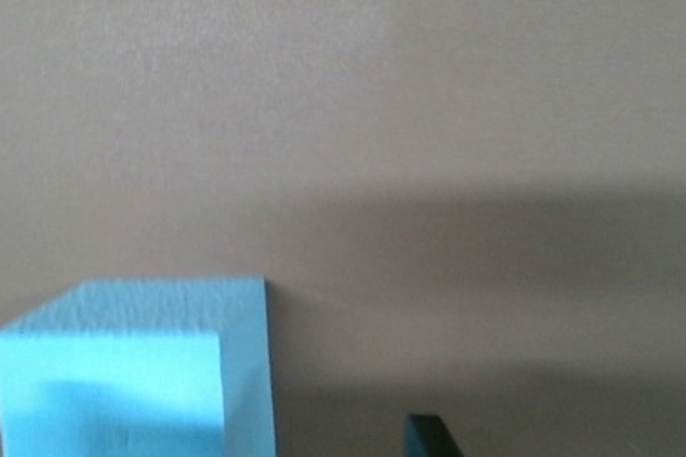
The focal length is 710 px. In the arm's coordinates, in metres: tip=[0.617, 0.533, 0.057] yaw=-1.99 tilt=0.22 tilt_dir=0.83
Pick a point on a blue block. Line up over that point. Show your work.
Blue block: at (130, 383)
Going straight down, the gripper lands at: (203, 428)
Gap right in the picture ≈ -0.015 m
Gap up in the picture ≈ 0.012 m
Picture right, in the arm's axes = (cos(yaw), sin(yaw)) = (cos(-1.99), sin(-1.99)) = (-0.407, -0.913)
Picture up, in the arm's axes = (-sin(yaw), cos(yaw)) = (0.913, -0.407)
Move = gap right × picture right + gap up × picture up = -0.015 × (-0.407, -0.913) + 0.012 × (0.913, -0.407) = (0.017, 0.009) m
Target = tip + move = (0.617, 0.533) + (0.017, 0.009) = (0.634, 0.542) m
Length of the move = √(0.017² + 0.009²) = 0.019 m
Already lined up (within 0.02 m)? 0.019 < 0.02, so yes
